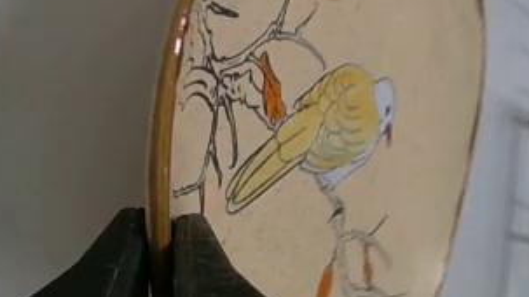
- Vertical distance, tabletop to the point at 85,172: 0.0 in
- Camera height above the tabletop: 5.8 in
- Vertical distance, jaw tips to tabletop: 1.3 in
